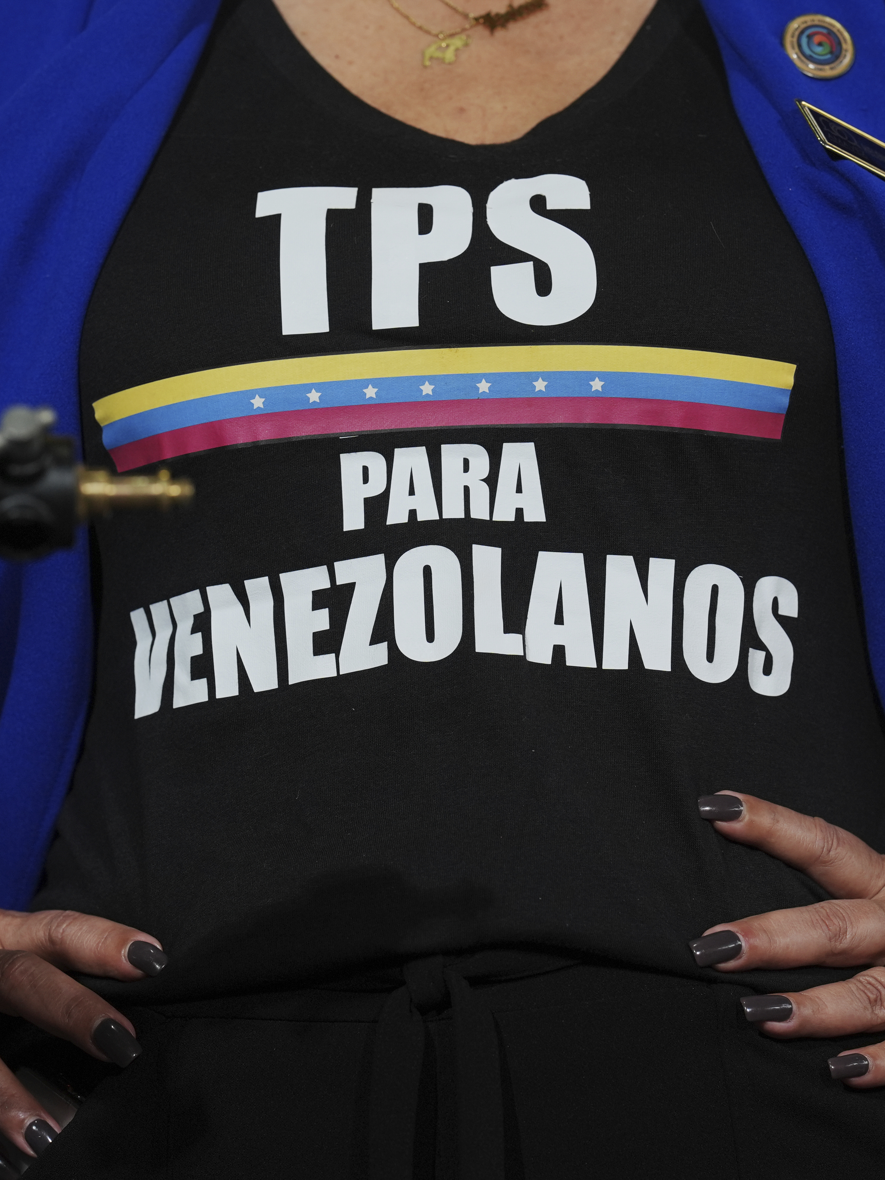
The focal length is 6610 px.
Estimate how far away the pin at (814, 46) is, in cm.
246.0
